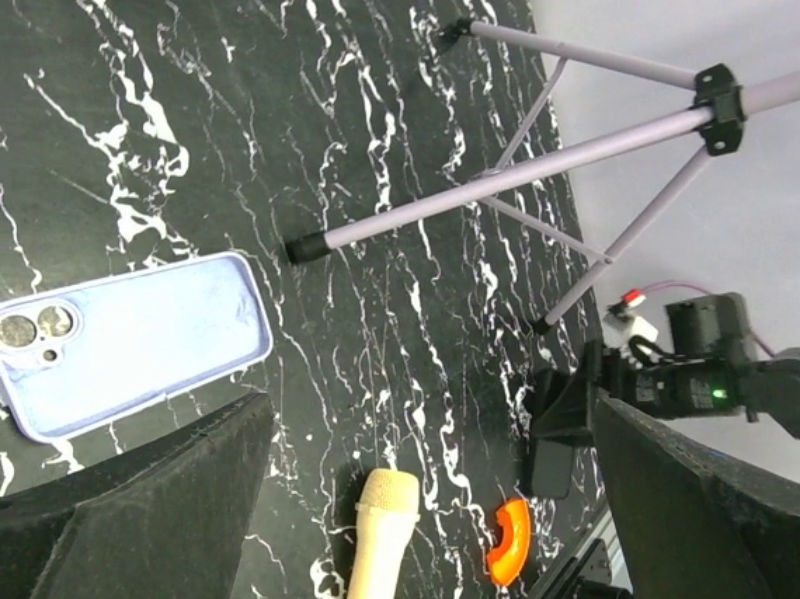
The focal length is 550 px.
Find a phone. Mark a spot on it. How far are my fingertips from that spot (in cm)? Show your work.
Where the fingertips would meet: at (431, 408), depth ≈ 14.9 cm
Phone: at (94, 351), depth ≈ 30.1 cm
Forward = object depth − fingertip depth = 30.1 − 14.9 = 15.2 cm
Right of the fingertips ≈ -18.9 cm
Down from the fingertips ≈ -1.3 cm
Distance = √(forward² + right² + down²) = √(15.2² + (-18.9)² + (-1.3)²) = 24.3 cm
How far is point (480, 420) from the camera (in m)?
0.572
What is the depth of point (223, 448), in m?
0.116
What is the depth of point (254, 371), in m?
0.378
